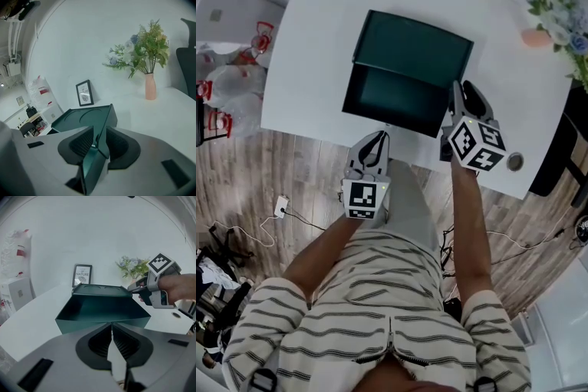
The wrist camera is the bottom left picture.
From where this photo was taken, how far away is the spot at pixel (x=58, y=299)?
32.8cm
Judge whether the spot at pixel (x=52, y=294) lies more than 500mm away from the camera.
Nope
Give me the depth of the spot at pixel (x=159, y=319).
31.2cm
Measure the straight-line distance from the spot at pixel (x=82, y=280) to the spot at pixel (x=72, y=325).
44.6cm
